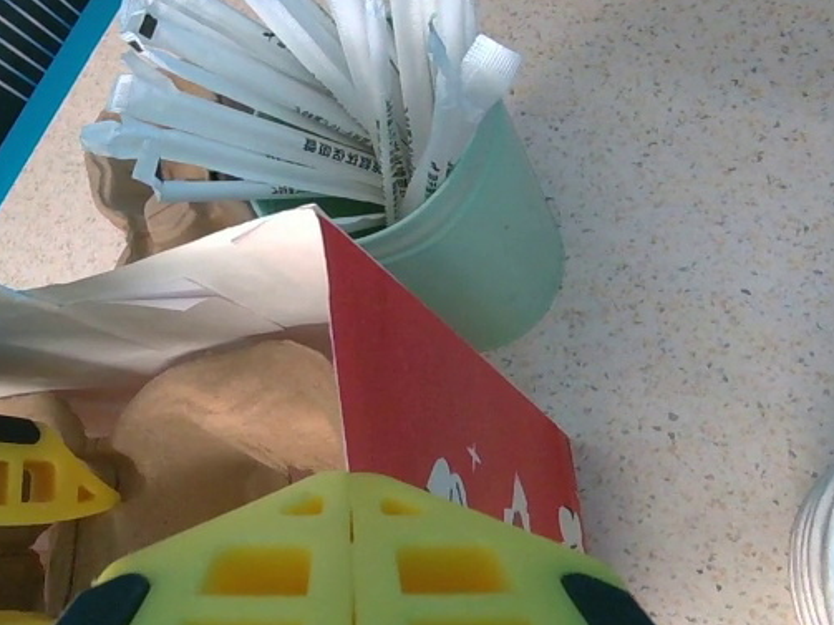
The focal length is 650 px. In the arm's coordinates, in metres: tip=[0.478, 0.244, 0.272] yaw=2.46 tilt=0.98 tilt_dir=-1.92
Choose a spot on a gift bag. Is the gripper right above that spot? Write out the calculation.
Gift bag: at (446, 415)
Where the gripper would land: (590, 547)
Offset right in the image ≈ -0.002 m
Offset up in the image ≈ 0.023 m
Image right, in the arm's axes = (cos(yaw), sin(yaw)) = (cos(2.46), sin(2.46)) = (-0.777, 0.630)
Image up, in the arm's axes = (-sin(yaw), cos(yaw)) = (-0.630, -0.777)
Move = offset right × image right + offset up × image up = -0.002 × (-0.777, 0.630) + 0.023 × (-0.630, -0.777) = (-0.013, -0.019) m
Target = tip + move = (0.478, 0.244) + (-0.013, -0.019) = (0.465, 0.225) m
Length of the move = √((-0.013)² + (-0.019)²) = 0.023 m
Lined up (within 0.02 m)? 0.023 ≥ 0.02, so no
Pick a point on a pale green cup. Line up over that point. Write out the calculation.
Pale green cup: at (481, 239)
Where the gripper would land: (590, 547)
Offset right in the image ≈ -0.010 m
Offset up in the image ≈ 0.112 m
Image right, in the arm's axes = (cos(yaw), sin(yaw)) = (cos(2.46), sin(2.46)) = (-0.777, 0.630)
Image up, in the arm's axes = (-sin(yaw), cos(yaw)) = (-0.630, -0.777)
Move = offset right × image right + offset up × image up = -0.010 × (-0.777, 0.630) + 0.112 × (-0.630, -0.777) = (-0.063, -0.093) m
Target = tip + move = (0.478, 0.244) + (-0.063, -0.093) = (0.415, 0.151) m
Length of the move = √((-0.063)² + (-0.093)²) = 0.112 m
Lined up already (within 0.02 m)? 0.112 ≥ 0.02, so no
